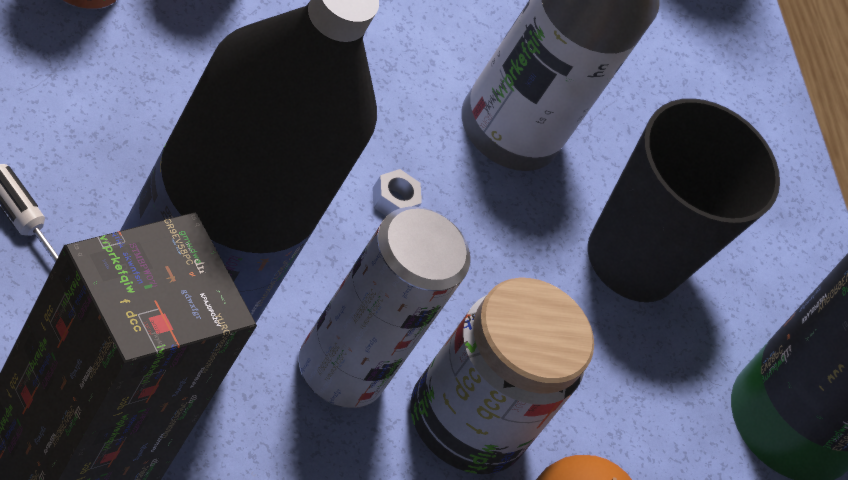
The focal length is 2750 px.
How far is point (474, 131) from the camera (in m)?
1.69
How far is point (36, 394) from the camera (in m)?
1.36
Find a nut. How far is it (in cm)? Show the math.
Pixel: (398, 185)
Opposite edges: (373, 198), (420, 184)
Apparent span = √((420 − 373)² + (198 − 184)²) = 49 px
Real span ≈ 3.1 cm
Distance from the camera = focal length × real span / apparent span = 2750 × 3.1 / 49 = 174.0 cm
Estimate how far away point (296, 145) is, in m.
1.32
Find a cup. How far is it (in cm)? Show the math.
Pixel: (703, 172)
Opposite edges: (591, 262), (752, 126)
Apparent span = √((752 − 591)² + (262 − 126)²) = 211 px
Real span ≈ 12.9 cm
Distance from the camera = focal length × real span / apparent span = 2750 × 12.9 / 211 = 168.1 cm
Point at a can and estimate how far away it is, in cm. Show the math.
Pixel: (384, 306)
Opposite edges: (343, 281), (423, 334)
Apparent span = √((423 − 343)² + (334 − 281)²) = 96 px
Real span ≈ 5.2 cm
Distance from the camera = focal length × real span / apparent span = 2750 × 5.2 / 96 = 149.0 cm
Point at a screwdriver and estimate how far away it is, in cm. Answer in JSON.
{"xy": [22, 208], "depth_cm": 151.9}
